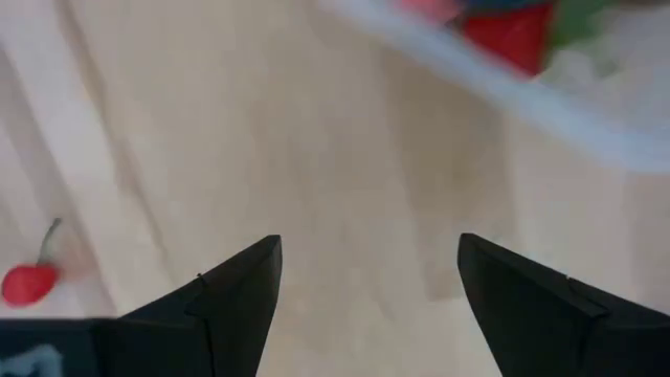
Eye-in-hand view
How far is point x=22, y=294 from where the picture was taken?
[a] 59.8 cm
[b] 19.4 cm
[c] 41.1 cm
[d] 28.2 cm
b
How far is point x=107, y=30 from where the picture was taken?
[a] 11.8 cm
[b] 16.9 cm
b
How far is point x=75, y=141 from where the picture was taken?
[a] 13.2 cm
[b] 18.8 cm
b
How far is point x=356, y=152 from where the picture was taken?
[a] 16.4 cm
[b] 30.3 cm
a
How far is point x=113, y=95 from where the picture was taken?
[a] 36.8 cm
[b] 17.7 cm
b
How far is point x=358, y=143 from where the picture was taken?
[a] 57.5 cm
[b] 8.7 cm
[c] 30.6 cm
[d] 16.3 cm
d
